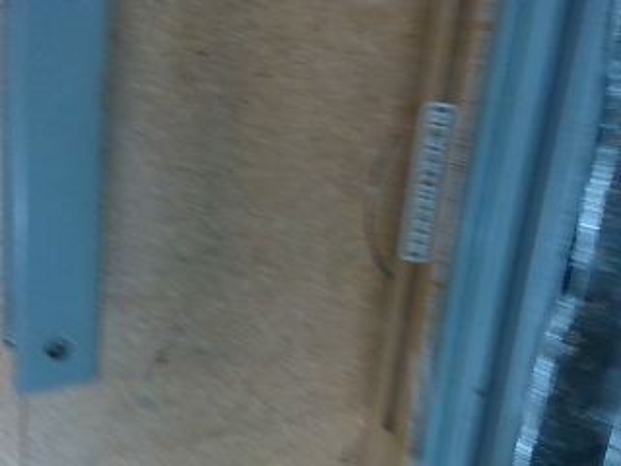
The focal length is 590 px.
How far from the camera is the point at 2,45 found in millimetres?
162

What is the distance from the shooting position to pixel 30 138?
6.60 inches

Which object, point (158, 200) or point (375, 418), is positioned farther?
point (375, 418)

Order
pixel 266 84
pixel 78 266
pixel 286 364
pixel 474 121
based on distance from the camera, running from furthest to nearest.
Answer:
pixel 286 364 → pixel 266 84 → pixel 474 121 → pixel 78 266

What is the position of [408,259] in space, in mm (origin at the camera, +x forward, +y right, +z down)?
(230, 34, 11)

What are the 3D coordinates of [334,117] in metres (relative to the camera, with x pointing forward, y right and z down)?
(0.265, 0.007, -0.050)

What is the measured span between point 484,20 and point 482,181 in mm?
57

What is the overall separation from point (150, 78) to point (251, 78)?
40 millimetres

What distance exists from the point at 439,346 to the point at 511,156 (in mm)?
81

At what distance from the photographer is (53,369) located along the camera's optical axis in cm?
18.0

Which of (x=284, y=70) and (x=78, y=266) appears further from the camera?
(x=284, y=70)

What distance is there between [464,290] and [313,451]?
134 mm

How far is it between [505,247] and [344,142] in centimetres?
8.5

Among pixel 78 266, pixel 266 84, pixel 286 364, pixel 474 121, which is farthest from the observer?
pixel 286 364

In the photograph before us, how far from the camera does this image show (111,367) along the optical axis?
254 mm

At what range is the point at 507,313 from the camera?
24.0cm

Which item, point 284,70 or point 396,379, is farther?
point 396,379

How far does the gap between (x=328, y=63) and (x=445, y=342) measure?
12.8 cm

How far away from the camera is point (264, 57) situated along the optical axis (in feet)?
0.801

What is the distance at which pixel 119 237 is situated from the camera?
0.787 feet

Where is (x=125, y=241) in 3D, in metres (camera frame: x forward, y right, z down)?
(0.241, -0.079, 0.005)

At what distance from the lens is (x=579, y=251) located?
228mm

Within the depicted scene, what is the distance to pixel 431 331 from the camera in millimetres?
244
